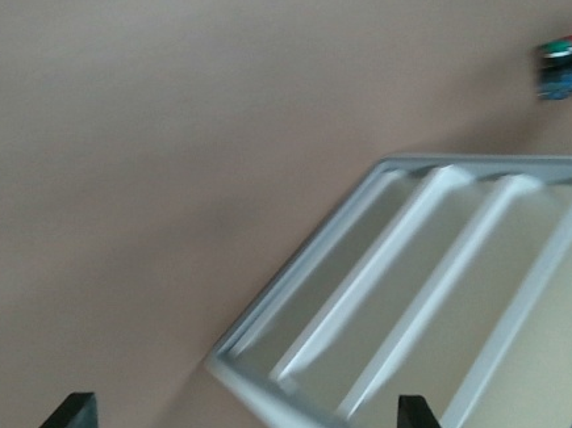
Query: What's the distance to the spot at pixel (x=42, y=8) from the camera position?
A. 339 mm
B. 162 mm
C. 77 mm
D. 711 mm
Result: A. 339 mm
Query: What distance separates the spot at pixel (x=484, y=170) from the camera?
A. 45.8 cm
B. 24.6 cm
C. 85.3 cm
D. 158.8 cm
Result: A. 45.8 cm
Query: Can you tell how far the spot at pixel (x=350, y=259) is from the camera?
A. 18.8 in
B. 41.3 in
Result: A. 18.8 in
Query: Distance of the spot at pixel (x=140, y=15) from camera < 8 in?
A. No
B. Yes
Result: A. No
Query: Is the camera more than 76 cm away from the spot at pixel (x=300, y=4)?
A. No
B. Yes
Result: A. No
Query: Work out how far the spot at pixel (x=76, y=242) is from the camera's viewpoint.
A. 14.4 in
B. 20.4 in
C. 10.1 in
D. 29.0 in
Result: A. 14.4 in
